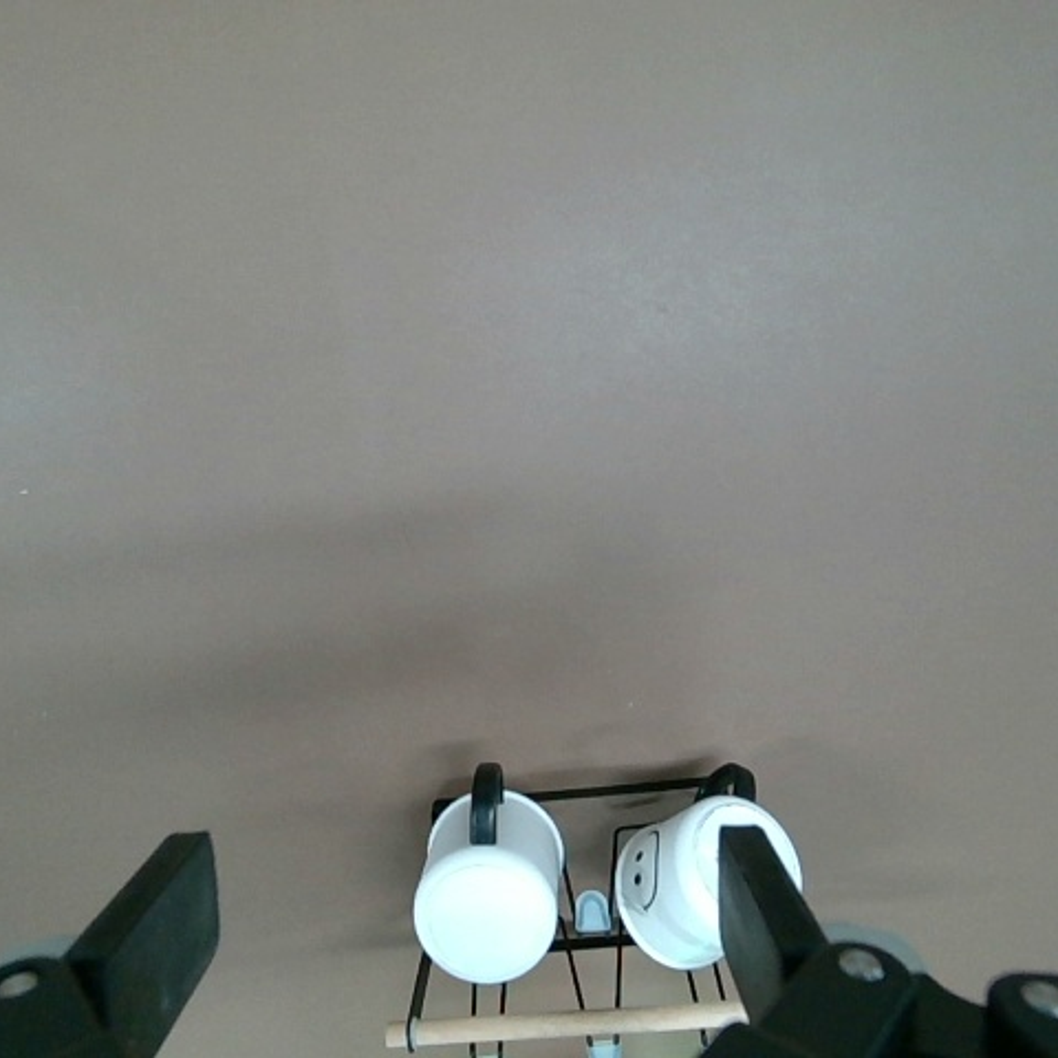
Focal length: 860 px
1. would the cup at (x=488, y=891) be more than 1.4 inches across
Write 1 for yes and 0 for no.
1
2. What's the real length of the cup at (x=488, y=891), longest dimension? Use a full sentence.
The length of the cup at (x=488, y=891) is about 4.7 inches.
